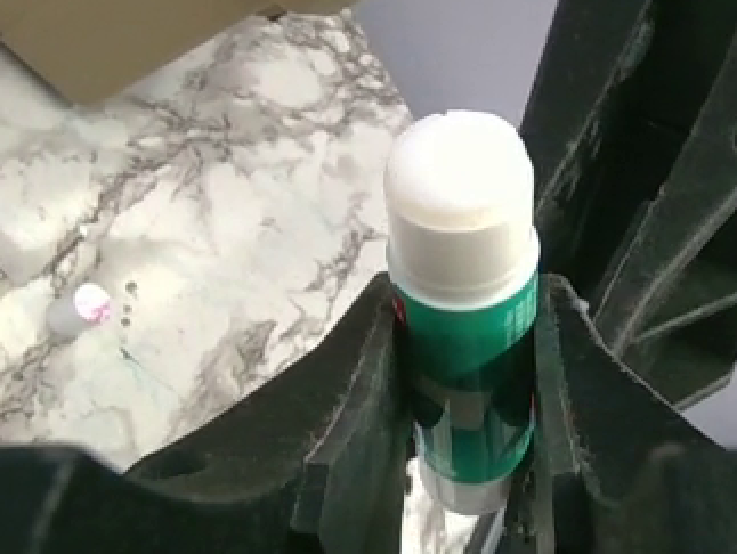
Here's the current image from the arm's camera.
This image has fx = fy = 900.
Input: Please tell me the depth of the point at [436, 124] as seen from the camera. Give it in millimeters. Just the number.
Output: 110
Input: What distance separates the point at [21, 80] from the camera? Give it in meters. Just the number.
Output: 0.477
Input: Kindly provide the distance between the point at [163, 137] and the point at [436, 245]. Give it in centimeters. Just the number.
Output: 45.9
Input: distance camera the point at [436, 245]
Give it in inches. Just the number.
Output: 4.2
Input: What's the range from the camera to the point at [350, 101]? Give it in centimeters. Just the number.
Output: 72.0
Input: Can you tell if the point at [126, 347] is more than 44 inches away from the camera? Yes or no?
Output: no
